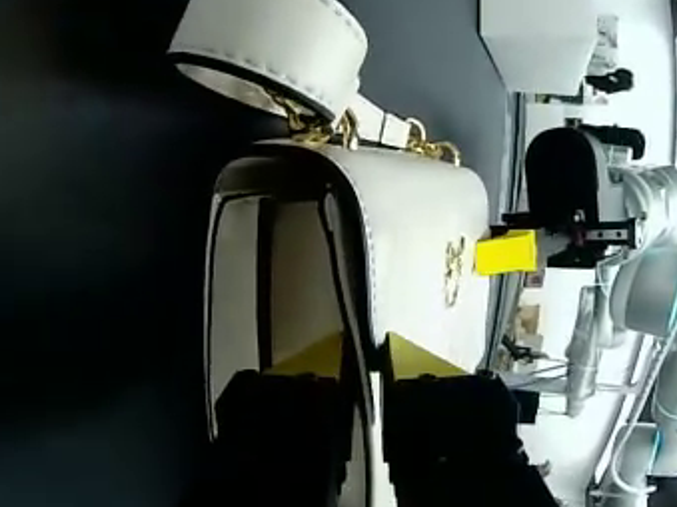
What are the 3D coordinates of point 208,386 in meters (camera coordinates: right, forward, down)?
(-0.042, 0.130, 0.045)

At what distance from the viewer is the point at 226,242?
126mm

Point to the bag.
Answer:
(418, 242)

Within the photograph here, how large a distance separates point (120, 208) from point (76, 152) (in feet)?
0.06

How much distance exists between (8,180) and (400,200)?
4.26 inches

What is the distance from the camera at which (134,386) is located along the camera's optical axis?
0.10m

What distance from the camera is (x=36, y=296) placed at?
0.250ft

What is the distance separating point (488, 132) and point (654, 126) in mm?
5391

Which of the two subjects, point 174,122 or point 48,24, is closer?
point 48,24

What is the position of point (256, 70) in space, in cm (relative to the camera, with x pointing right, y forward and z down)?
(-1.7, 7.7, -3.6)

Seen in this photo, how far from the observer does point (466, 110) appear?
0.42m

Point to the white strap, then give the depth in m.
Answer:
(270, 34), 0.076 m

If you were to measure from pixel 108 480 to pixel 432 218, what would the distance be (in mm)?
144

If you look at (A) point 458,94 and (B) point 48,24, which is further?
(A) point 458,94

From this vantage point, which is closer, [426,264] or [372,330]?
[372,330]

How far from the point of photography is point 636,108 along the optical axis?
4206 millimetres

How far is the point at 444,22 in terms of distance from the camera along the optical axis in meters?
0.31

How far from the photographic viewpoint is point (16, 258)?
0.07 metres

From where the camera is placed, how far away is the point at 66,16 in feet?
0.22
